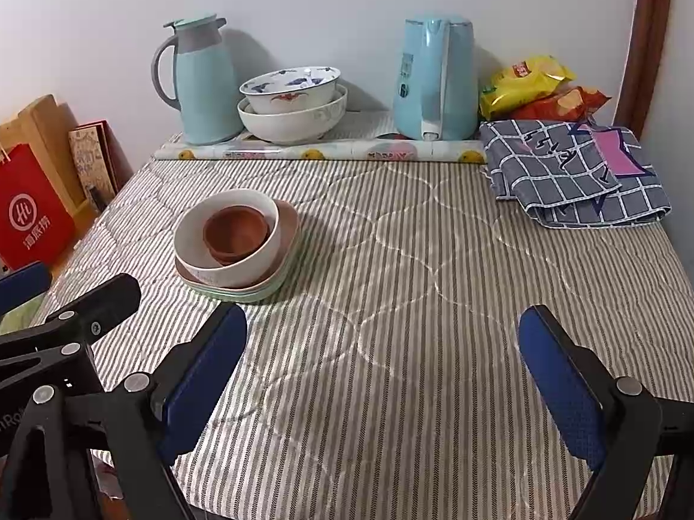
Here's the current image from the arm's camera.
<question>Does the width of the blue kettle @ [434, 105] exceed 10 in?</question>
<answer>no</answer>
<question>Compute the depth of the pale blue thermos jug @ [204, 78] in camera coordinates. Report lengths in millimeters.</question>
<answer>578 mm</answer>
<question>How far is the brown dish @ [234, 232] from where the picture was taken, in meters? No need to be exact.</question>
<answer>0.38 m</answer>
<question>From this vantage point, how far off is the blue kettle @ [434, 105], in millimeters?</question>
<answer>514 mm</answer>
